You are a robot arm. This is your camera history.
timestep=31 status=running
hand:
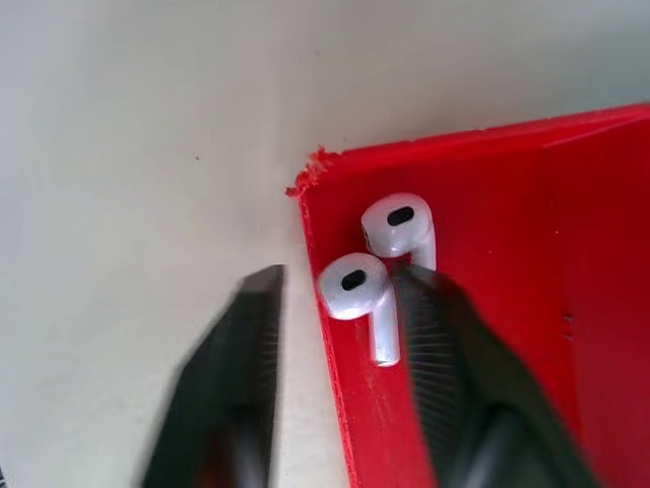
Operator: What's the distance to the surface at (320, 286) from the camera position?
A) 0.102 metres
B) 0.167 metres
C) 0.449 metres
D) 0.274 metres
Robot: A
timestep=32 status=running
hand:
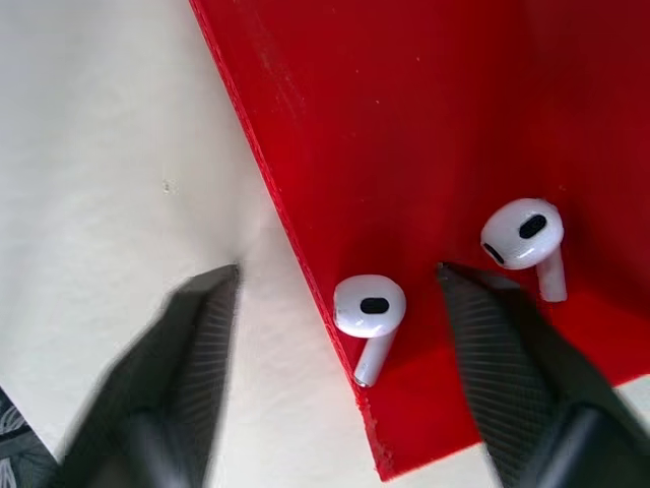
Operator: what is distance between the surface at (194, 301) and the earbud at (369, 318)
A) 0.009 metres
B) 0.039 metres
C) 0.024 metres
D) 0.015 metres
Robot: B
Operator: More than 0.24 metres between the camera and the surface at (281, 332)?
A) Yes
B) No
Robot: B
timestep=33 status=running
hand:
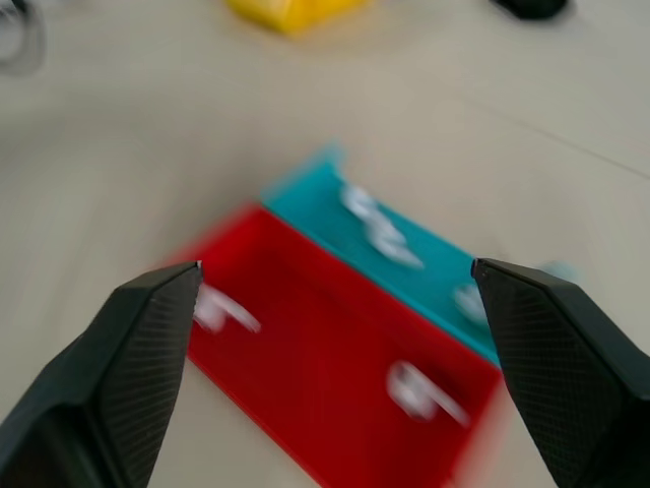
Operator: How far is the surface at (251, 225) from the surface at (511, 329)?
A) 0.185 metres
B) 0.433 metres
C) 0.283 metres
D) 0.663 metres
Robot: A
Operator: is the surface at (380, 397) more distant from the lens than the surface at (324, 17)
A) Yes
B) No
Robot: B
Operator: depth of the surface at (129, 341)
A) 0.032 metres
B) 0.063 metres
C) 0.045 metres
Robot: B
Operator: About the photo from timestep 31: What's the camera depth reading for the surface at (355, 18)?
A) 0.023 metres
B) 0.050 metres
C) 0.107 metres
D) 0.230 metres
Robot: C
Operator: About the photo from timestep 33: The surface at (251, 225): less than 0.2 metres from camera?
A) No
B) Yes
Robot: A
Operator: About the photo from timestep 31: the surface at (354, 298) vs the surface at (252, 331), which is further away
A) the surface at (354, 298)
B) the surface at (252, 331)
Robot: A
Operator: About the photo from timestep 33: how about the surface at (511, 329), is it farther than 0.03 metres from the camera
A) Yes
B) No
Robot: A
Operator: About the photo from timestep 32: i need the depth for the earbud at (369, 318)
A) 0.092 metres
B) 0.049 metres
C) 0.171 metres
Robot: A
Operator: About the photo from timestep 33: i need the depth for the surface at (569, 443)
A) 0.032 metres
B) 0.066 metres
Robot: B
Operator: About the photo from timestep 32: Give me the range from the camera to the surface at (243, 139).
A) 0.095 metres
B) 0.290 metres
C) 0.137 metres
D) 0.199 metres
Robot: A
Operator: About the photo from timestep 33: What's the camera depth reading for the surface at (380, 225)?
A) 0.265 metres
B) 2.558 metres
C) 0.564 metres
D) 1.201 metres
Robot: A
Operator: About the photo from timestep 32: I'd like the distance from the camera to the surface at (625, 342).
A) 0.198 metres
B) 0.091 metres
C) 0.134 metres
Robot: B
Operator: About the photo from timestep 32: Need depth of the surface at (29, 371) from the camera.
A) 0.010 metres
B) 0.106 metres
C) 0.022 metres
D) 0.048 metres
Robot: B
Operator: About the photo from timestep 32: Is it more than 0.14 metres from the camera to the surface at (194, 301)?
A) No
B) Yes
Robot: A
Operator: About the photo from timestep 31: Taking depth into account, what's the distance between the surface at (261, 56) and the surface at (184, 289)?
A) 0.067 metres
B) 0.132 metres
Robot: A
